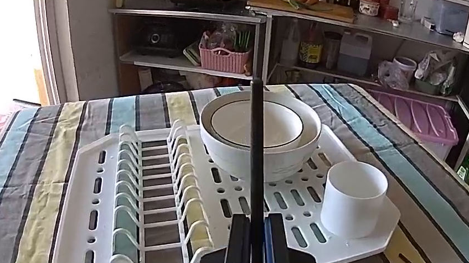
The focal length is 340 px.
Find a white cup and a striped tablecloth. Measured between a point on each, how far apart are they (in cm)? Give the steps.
White cup: at (353, 200), depth ≈ 33.4 cm
Striped tablecloth: at (3, 247), depth ≈ 30.1 cm
Gap in the image plane ≈ 40.1 cm
Depth gap = 33.4 − 30.1 = 3.3 cm
Distance = √(gap in the image plane² + depth gap²) = √(40.1² + 3.3²) = 40.2 cm
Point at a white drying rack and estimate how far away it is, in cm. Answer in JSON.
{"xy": [97, 192], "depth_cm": 39.7}
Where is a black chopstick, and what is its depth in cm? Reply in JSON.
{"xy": [256, 147], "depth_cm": 13.4}
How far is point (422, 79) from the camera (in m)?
1.587
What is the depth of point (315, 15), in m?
1.282
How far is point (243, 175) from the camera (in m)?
0.412
